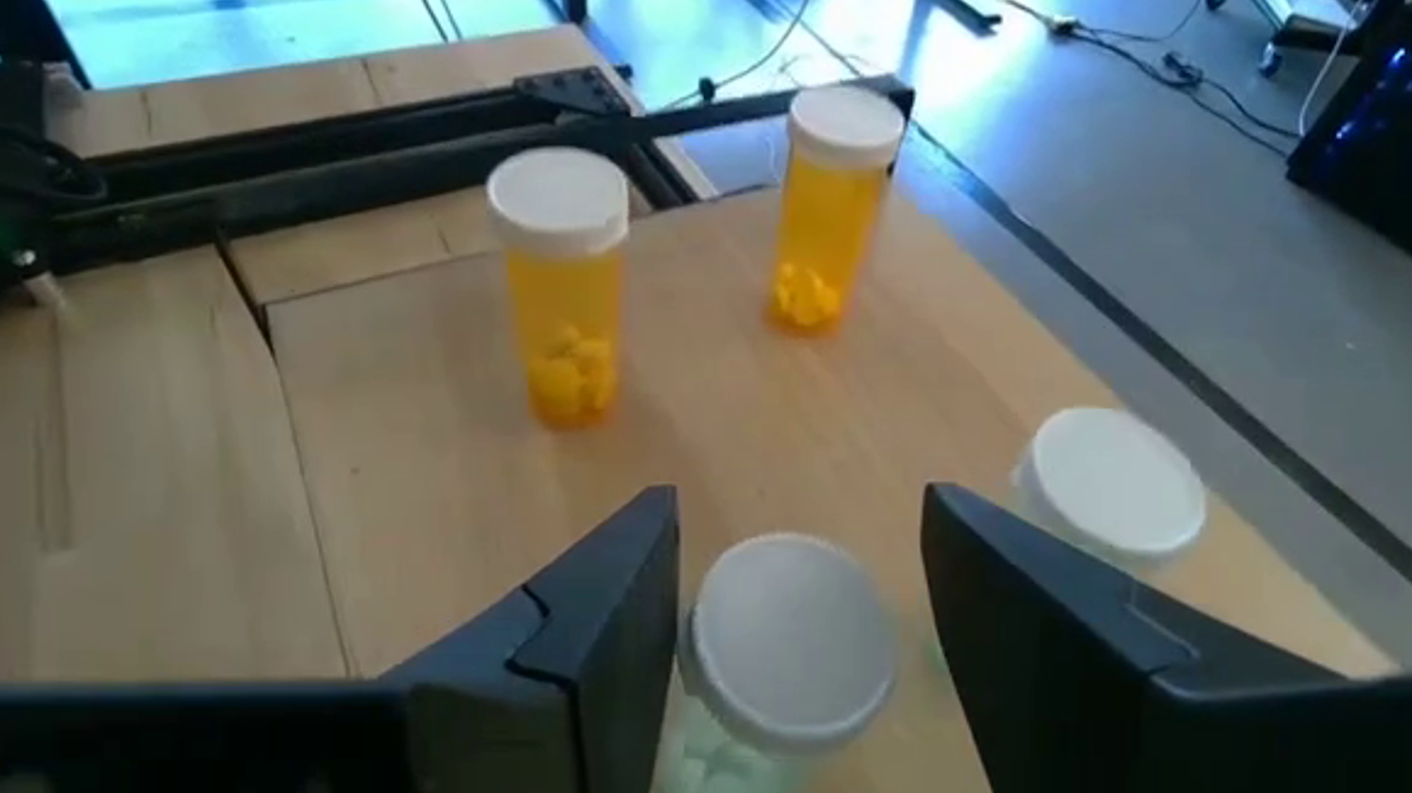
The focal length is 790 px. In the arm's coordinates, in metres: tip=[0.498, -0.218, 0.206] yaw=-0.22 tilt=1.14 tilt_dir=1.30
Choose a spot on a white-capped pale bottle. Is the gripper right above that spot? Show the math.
White-capped pale bottle: pixel (782, 643)
Going straight down, the gripper lands at: (763, 694)
Gap right in the image ≈ -0.005 m (as if seen from straight overhead; perspective puts the point's pixel right of the landing spot)
Gap up in the image ≈ -0.022 m (as if seen from straight overhead; perspective puts the point's pixel above the landing spot)
Image right, in the arm's axes = (cos(yaw), sin(yaw)) = (cos(-0.22), sin(-0.22)) = (0.976, -0.218)
Image up, in the arm's axes = (-sin(yaw), cos(yaw)) = (0.218, 0.976)
Move = gap right × image right + gap up × image up = -0.005 × (0.976, -0.218) + (-0.022) × (0.218, 0.976) = (-0.010, -0.020) m
Target = tip + move = (0.498, -0.218) + (-0.010, -0.020) = (0.488, -0.238) m
Distance to move = √((-0.010)² + (-0.020)²) = 0.022 m
Lined up (within 0.02 m)? 0.022 ≥ 0.02, so no
